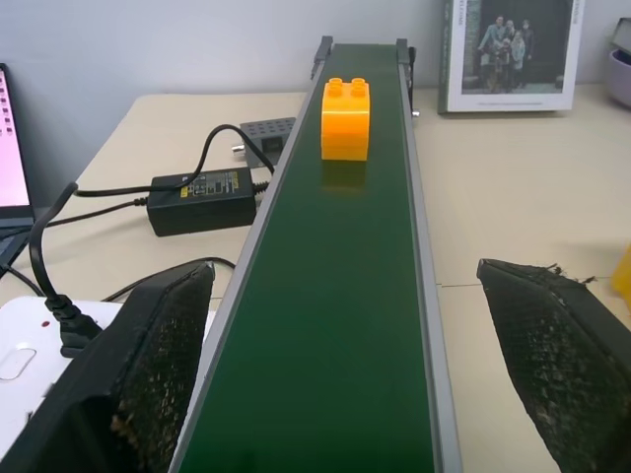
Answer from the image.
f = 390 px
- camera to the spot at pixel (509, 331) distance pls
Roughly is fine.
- 3 in
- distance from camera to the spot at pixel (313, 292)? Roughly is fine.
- 7 in
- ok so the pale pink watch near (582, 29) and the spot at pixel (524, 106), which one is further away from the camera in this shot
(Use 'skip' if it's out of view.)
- skip
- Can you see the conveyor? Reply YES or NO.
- YES
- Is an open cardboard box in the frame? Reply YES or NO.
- NO
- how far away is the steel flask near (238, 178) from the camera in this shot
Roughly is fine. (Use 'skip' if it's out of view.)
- skip
